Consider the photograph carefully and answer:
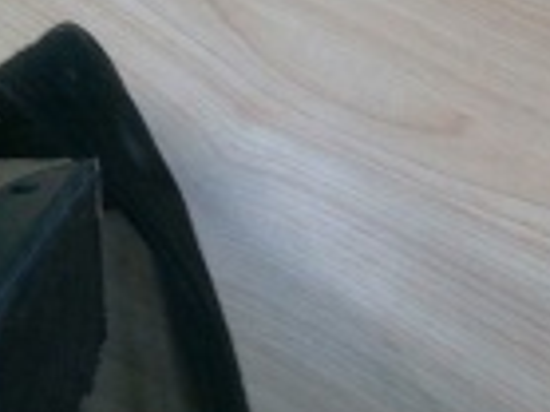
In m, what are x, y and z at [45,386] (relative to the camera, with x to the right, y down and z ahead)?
(-0.022, 0.017, 0.083)

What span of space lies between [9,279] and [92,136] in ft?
0.296

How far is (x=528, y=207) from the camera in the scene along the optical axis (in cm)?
22.7

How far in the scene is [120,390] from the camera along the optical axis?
0.209 meters

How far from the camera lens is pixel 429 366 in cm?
20.7

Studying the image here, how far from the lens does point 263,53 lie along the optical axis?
0.261 m

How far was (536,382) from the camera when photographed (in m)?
0.203

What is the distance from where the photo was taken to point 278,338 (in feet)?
0.701

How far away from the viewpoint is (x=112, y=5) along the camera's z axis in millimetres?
276

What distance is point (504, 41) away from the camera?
0.256m

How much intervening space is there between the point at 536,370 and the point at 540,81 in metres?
0.088

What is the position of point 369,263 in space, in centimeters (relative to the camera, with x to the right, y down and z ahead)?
(2.4, 1.5, 22.2)

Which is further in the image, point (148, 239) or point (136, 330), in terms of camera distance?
point (136, 330)

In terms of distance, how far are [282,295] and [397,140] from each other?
56mm

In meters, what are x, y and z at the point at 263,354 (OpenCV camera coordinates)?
(-0.003, 0.036, 0.212)

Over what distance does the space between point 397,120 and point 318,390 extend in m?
0.082

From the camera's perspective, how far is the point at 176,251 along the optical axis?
0.475 feet

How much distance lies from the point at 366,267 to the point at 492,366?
0.040 meters

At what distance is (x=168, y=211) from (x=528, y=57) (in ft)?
0.468
